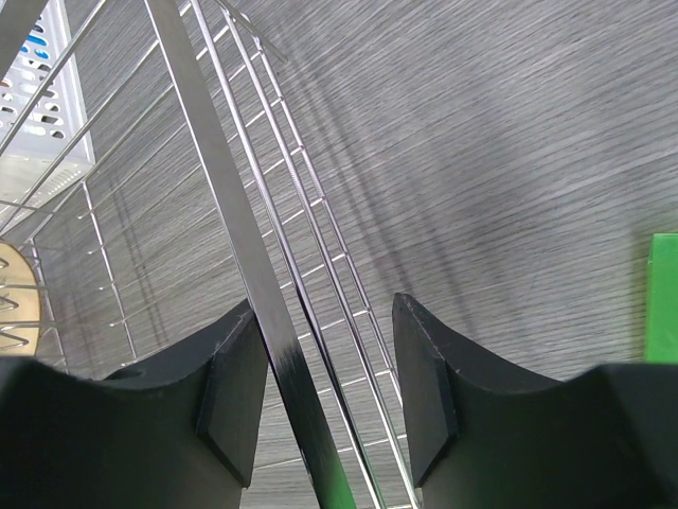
(1) quick q: the surface at (497,288) under 300 mm from the cam?
Solution: yes
(2) Estimate the camera's range to the surface at (139,367). Tell me briefly.
Solution: The depth of the surface at (139,367) is 80 mm.
(3) From the viewpoint of this shot, is the surface at (114,290) under 860 mm away?
Solution: yes
(4) What's the camera depth reading for the surface at (263,328)? Tell me briefly.
Solution: The surface at (263,328) is at a depth of 110 mm.
(5) The surface at (529,147) — depth? Tell me briefly.
Solution: From the viewpoint of this photo, the surface at (529,147) is 179 mm away.
(6) Work out how far the surface at (640,306) is from the camera's viewpoint. Tell me briefly.
Solution: The range from the camera to the surface at (640,306) is 161 mm.
